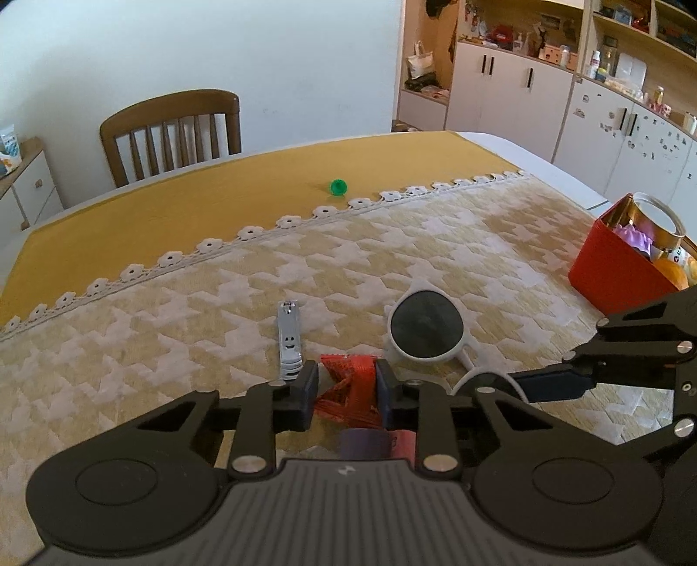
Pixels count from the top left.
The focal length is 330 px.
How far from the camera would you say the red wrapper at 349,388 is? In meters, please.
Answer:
It's 0.136 m away.
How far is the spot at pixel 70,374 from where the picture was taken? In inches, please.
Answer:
Close to 6.0 in.
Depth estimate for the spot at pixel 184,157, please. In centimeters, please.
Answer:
I'd estimate 84.2 cm.
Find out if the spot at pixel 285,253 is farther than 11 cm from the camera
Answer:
Yes
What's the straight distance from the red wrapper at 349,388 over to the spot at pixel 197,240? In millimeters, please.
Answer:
Best guess: 189 mm.
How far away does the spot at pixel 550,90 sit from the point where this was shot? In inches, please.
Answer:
About 56.3 in from the camera.
